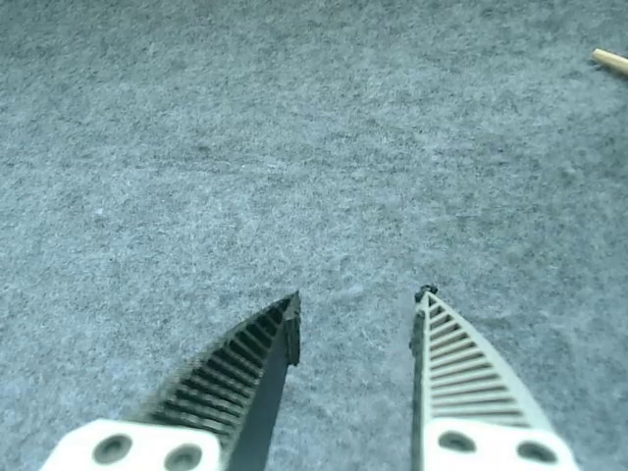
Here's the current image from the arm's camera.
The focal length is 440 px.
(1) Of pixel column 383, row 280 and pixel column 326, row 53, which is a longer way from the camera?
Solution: pixel column 326, row 53
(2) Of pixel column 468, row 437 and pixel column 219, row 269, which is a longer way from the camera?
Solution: pixel column 219, row 269
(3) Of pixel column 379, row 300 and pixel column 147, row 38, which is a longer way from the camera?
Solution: pixel column 147, row 38
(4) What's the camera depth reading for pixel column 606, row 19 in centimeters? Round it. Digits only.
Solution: 20
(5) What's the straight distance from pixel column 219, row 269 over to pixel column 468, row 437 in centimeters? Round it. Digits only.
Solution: 14
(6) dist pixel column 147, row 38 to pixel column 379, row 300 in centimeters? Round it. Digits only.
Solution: 21
